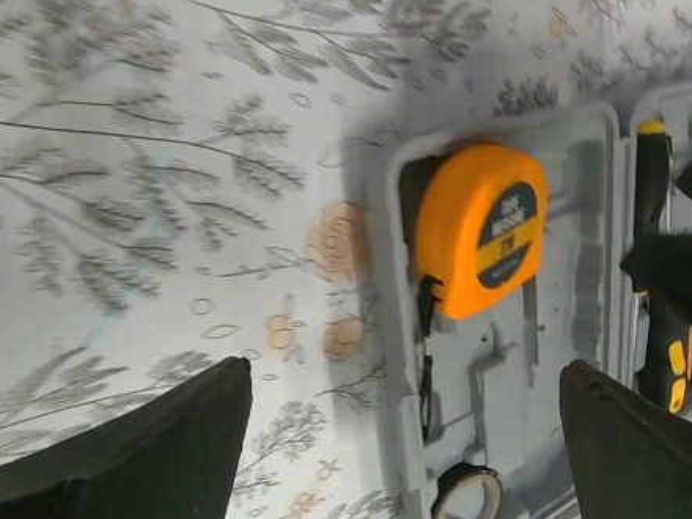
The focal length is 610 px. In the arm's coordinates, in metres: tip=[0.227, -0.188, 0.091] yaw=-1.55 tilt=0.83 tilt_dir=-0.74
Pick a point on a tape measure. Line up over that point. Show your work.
Tape measure: pixel (478, 235)
Going straight down, the gripper lands at: (263, 290)
Error right in the image ≈ 0.060 m
Error up in the image ≈ 0.020 m
Image right, in the arm's axes = (cos(yaw), sin(yaw)) = (cos(-1.55), sin(-1.55)) = (0.021, -1.000)
Image up, in the arm's axes = (-sin(yaw), cos(yaw)) = (1.000, 0.021)
Move = error right · image right + error up · image up = 0.060 · (0.021, -1.000) + 0.020 · (1.000, 0.021) = (0.021, -0.060) m
Target = tip + move = (0.227, -0.188) + (0.021, -0.060) = (0.248, -0.248) m
Distance to move = √(0.021² + (-0.060)²) = 0.064 m
Lined up before the move (within 0.02 m)? 0.064 ≥ 0.02, so no
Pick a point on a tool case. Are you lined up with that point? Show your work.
Tool case: pixel (496, 442)
Going straight down, the gripper lands at: (263, 290)
Error right in the image ≈ 0.097 m
Error up in the image ≈ -0.086 m
Image right, in the arm's axes = (cos(yaw), sin(yaw)) = (cos(-1.55), sin(-1.55)) = (0.021, -1.000)
Image up, in the arm's axes = (-sin(yaw), cos(yaw)) = (1.000, 0.021)
Move = error right · image right + error up · image up = 0.097 · (0.021, -1.000) + (-0.086) · (1.000, 0.021) = (-0.084, -0.099) m
Target = tip + move = (0.227, -0.188) + (-0.084, -0.099) = (0.143, -0.287) m
Distance to move = √((-0.084)² + (-0.099)²) = 0.130 m
Lined up (within 0.02 m)? 0.130 ≥ 0.02, so no
